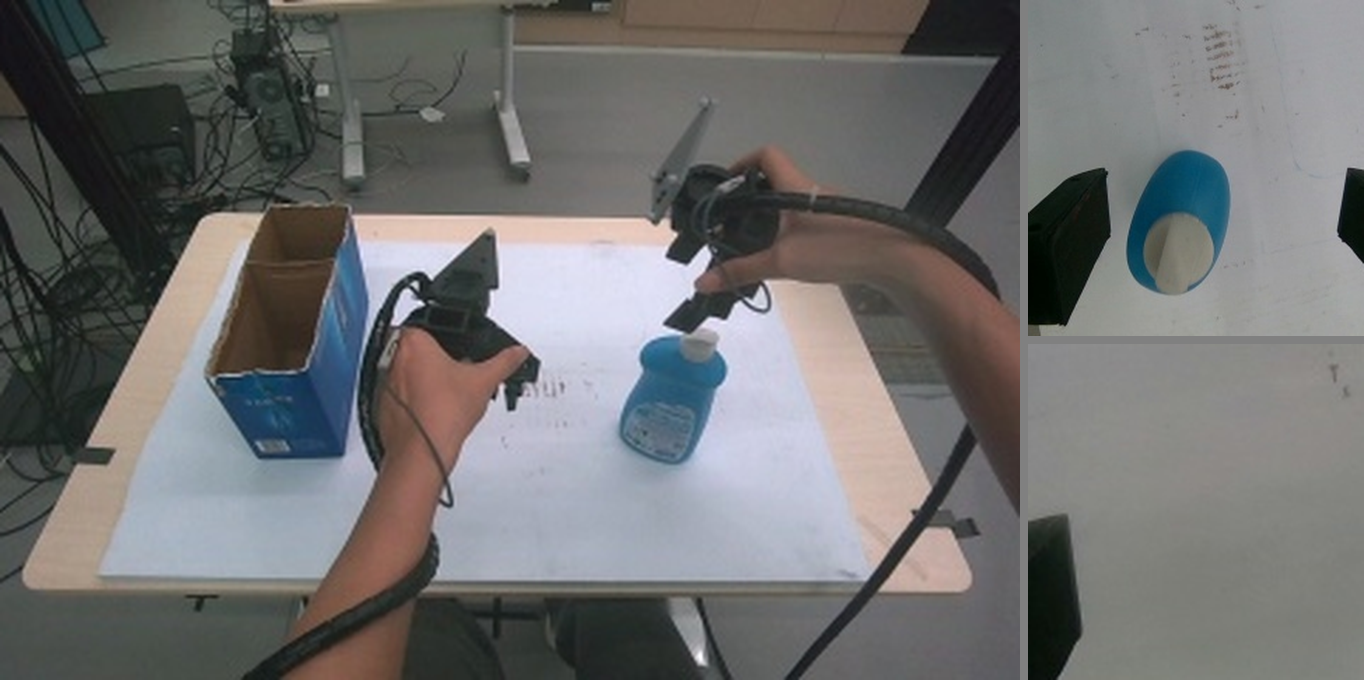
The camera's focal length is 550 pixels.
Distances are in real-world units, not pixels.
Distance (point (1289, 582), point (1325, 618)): 0.024 meters
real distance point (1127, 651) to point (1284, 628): 0.073 meters
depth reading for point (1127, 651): 0.258 meters
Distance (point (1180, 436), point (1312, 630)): 0.106 meters
